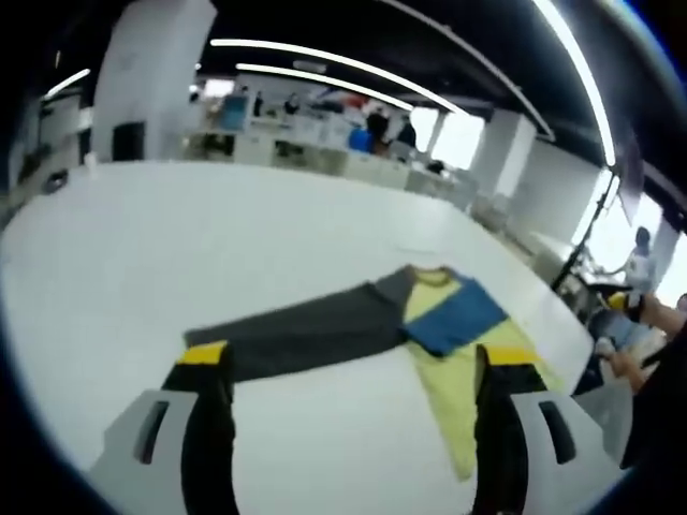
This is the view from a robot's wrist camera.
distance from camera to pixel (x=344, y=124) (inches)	88
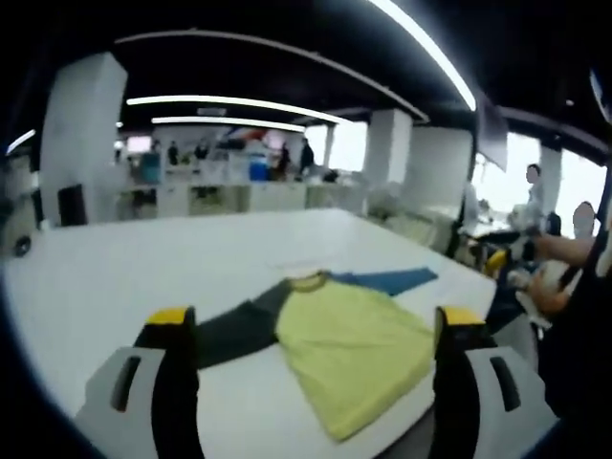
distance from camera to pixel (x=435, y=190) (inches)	171
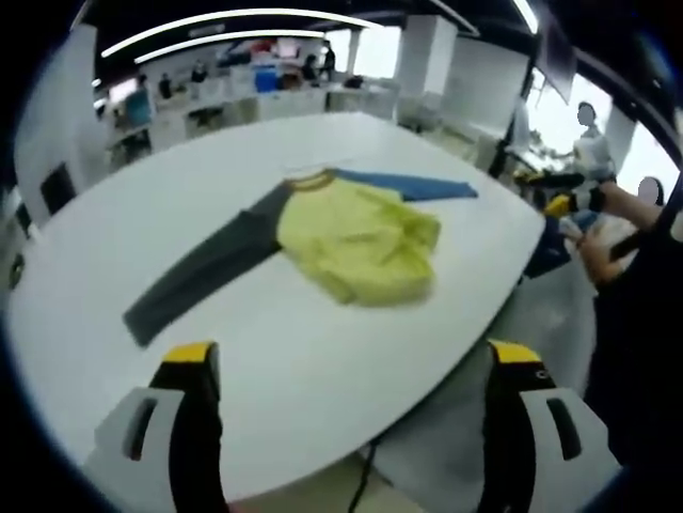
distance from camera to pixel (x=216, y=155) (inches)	25
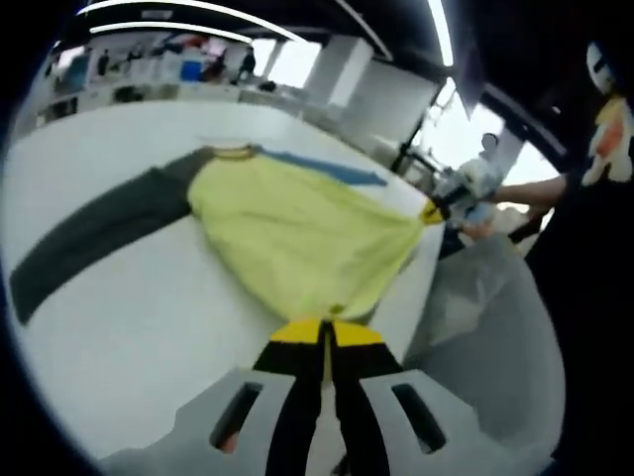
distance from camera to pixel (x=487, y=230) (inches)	39
